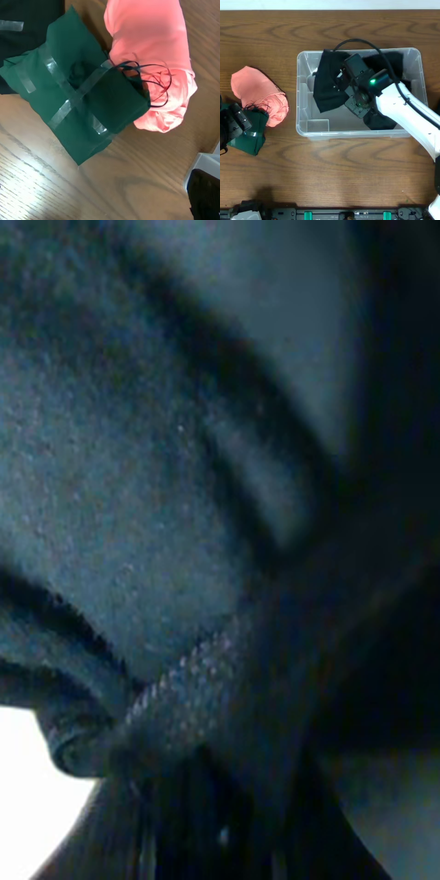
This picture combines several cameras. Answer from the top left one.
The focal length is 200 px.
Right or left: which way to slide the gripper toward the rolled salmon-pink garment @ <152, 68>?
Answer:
Right
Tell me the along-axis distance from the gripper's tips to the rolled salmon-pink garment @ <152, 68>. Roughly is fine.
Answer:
0.20 meters
